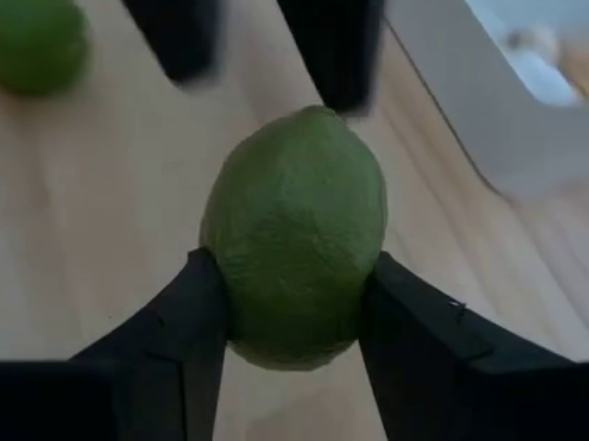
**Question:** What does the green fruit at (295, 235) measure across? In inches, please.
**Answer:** Best guess: 1.5 inches.

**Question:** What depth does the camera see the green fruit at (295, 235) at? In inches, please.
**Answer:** Estimated at 3.4 inches.

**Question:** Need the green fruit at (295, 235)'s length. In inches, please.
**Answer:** Roughly 2.3 inches at its longest.

